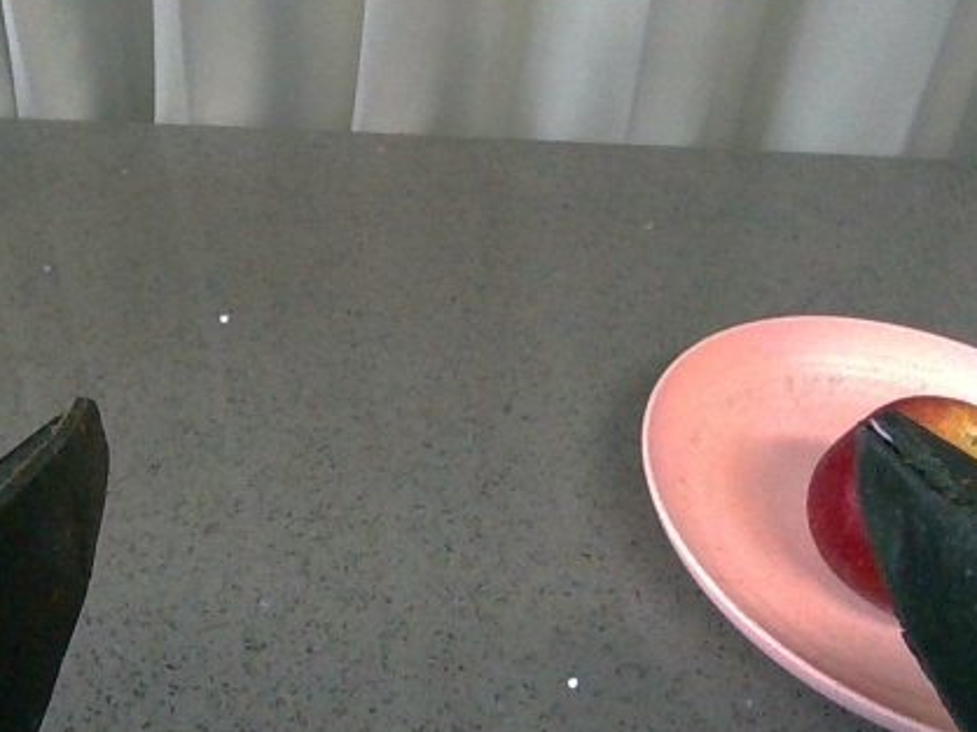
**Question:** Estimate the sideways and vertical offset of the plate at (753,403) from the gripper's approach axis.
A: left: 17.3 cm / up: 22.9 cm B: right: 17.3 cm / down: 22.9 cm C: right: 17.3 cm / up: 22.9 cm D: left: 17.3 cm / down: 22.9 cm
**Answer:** B: right: 17.3 cm / down: 22.9 cm

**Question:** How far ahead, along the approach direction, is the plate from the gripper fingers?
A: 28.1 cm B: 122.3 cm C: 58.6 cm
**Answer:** A: 28.1 cm

